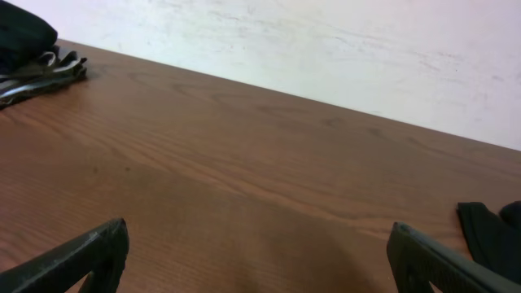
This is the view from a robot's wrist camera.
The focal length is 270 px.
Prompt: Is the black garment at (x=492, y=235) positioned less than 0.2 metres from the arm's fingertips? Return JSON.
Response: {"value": false}

